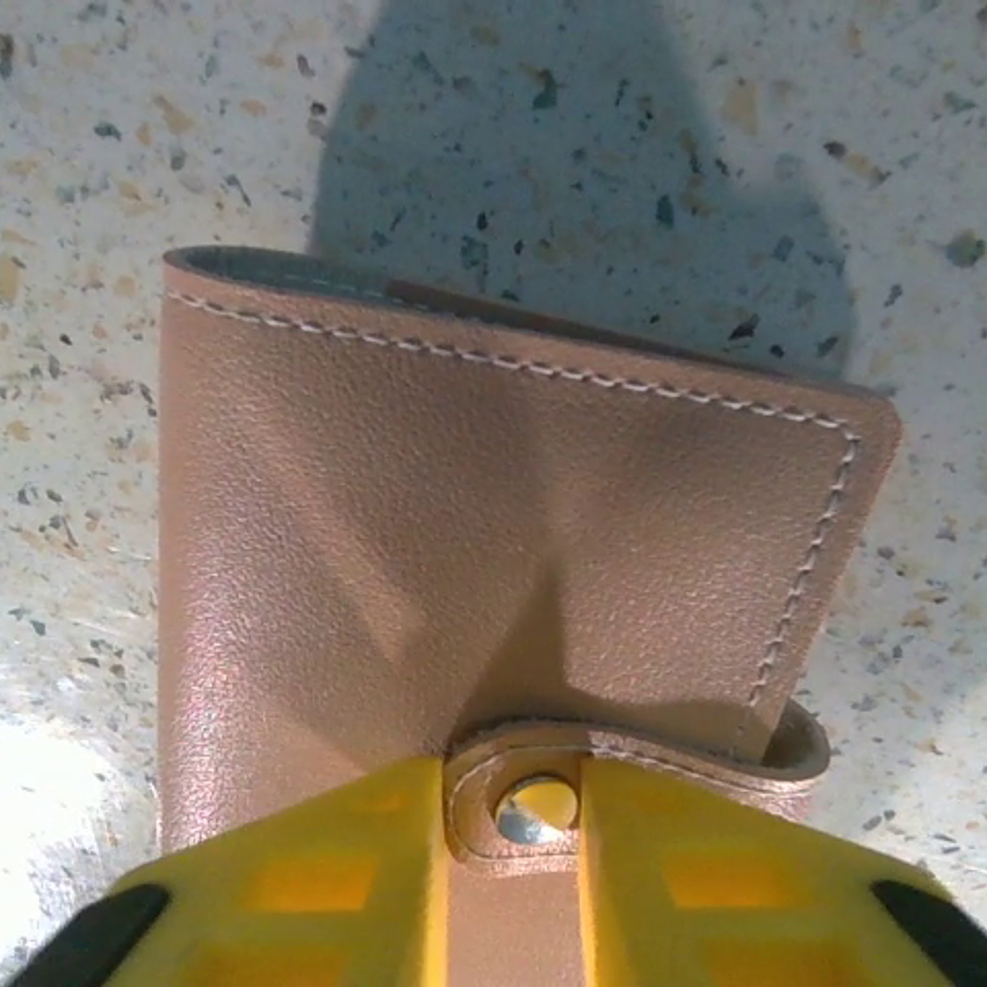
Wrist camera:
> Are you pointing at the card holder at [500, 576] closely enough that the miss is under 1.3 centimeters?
nope
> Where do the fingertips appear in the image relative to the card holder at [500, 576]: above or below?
below
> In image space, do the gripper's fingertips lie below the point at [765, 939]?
nope
